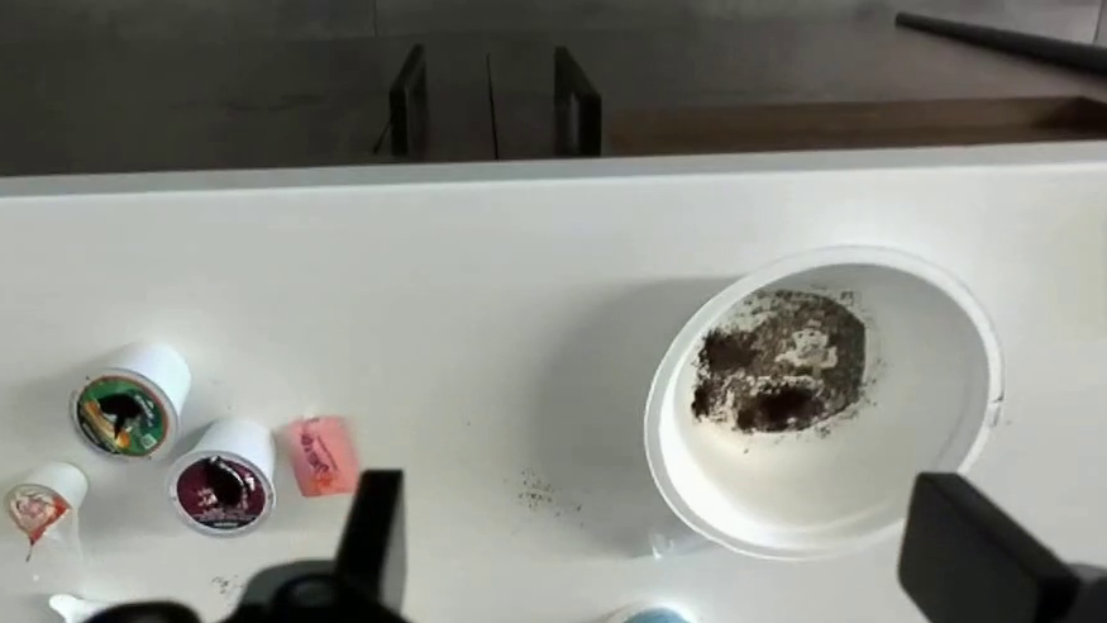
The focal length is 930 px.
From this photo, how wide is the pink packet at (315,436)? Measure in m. around 0.031 m
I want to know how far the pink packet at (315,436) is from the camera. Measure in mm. around 459 mm
